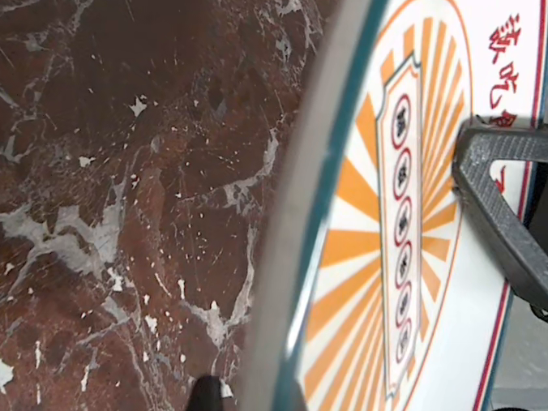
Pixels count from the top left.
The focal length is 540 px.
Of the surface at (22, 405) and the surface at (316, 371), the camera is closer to the surface at (316, 371).
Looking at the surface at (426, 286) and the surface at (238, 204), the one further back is the surface at (238, 204).
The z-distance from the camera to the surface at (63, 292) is 26.0 cm.
